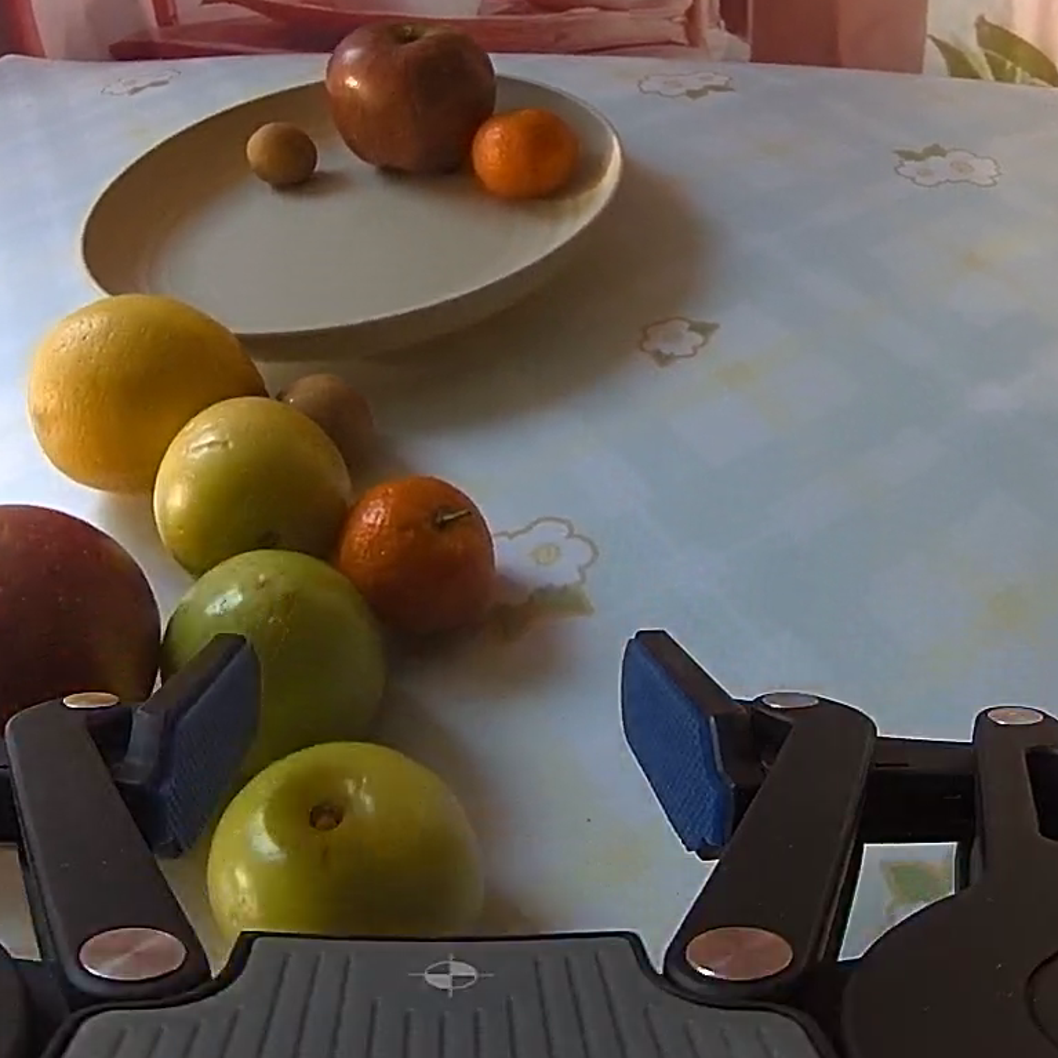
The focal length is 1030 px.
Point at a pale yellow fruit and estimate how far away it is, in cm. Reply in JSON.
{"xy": [253, 483], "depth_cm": 22.3}
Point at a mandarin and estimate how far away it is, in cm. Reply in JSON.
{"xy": [418, 555], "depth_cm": 21.6}
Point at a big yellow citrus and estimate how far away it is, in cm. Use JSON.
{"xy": [135, 393], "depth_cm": 24.8}
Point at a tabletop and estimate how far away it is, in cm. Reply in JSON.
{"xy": [970, 414], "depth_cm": 25.9}
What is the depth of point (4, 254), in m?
0.414
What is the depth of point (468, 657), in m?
0.224
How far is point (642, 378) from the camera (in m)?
0.292
